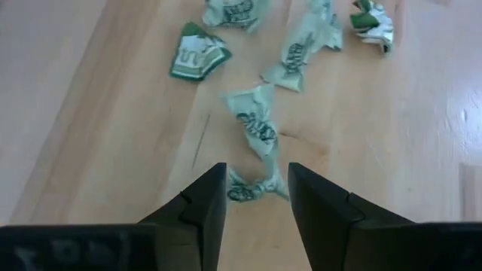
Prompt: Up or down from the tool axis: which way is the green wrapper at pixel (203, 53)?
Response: up

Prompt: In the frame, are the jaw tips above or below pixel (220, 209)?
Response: above

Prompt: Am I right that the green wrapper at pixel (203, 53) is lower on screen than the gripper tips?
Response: no

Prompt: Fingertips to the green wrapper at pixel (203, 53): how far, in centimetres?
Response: 8 cm

